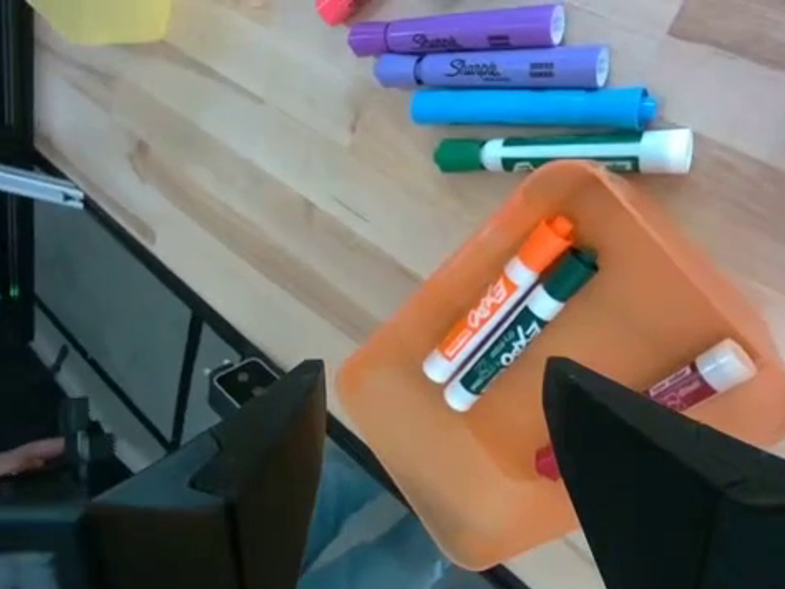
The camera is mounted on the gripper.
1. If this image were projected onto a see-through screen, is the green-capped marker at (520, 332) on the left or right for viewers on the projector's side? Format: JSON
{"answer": "right"}
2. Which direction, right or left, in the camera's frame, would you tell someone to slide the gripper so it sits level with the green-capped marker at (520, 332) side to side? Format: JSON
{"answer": "right"}
